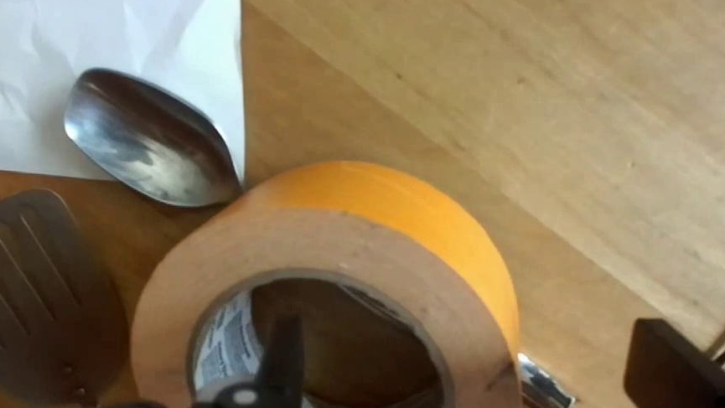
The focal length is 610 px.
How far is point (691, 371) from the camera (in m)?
0.13
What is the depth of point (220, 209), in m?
0.23
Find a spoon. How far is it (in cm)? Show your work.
Location: (151, 140)
Opposite edges: (130, 187), (179, 98)
Span in pixels = sqrt((179 - 130)^2 + (187 - 98)^2) = 102 px
True span: about 3.7 cm
Depth = focal length * true span / span in pixels = 610 * 3.7 / 102 = 22.1 cm
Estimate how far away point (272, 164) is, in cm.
22.3
